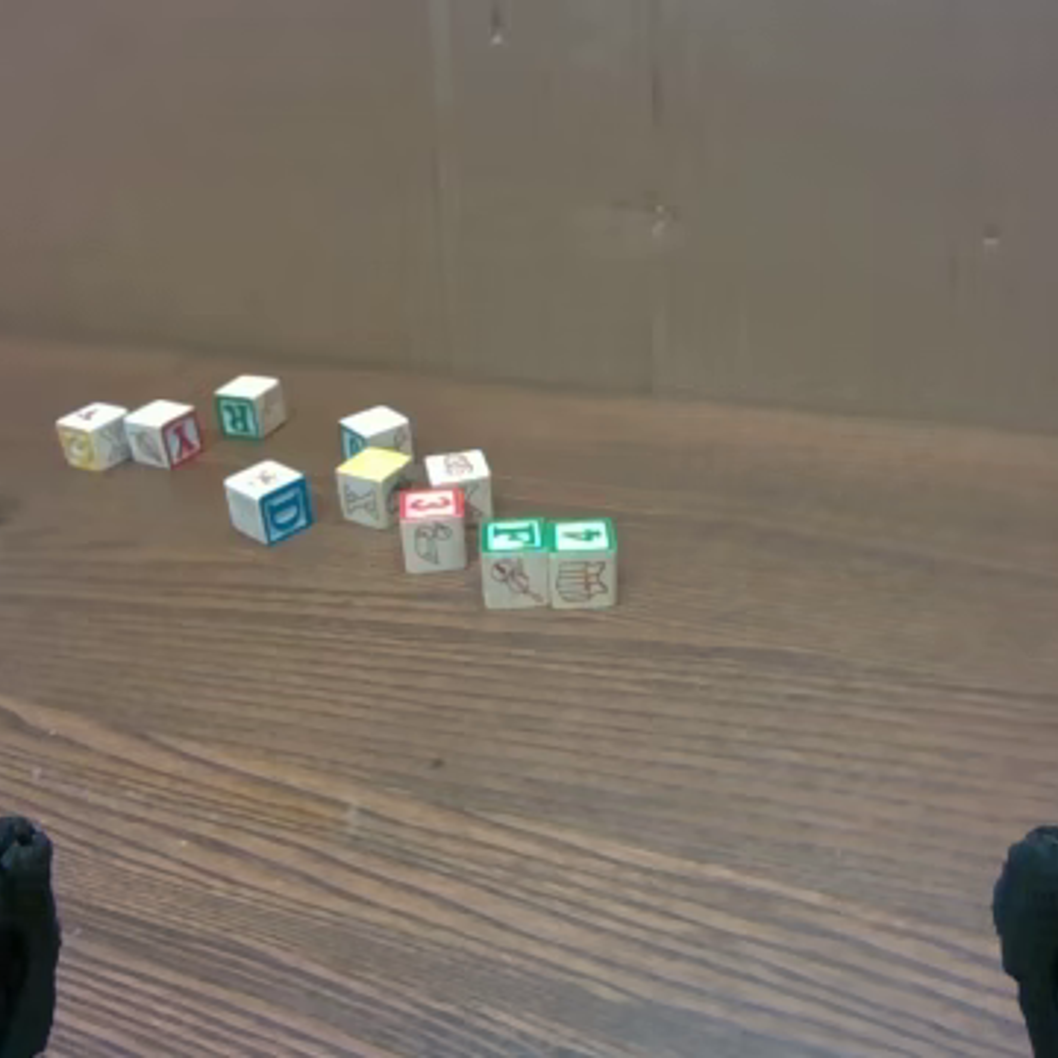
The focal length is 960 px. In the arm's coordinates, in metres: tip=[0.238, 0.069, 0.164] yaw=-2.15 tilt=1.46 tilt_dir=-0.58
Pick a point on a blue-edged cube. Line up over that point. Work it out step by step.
Blue-edged cube: pixel (268, 489)
Going straight down, the gripper lands: below the picture
Offset right in the picture ≈ -0.149 m
Offset up in the picture ≈ 0.360 m
Picture right, in the arm's axes = (cos(yaw), sin(yaw)) = (cos(-2.15), sin(-2.15)) = (-0.547, -0.837)
Picture up, in the arm's axes = (-sin(yaw), cos(yaw)) = (0.837, -0.547)
Move = offset right * picture right + offset up * picture up = -0.149 * (-0.547, -0.837) + 0.360 * (0.837, -0.547) = (0.383, -0.072) m
New position = tip + move = (0.238, 0.069) + (0.383, -0.072) = (0.621, -0.003) m
Distance to move = sqrt(0.383^2 + (-0.072)^2) = 0.390 m
Lined up to begin with (within 0.02 m)? 0.390 >= 0.02, so no
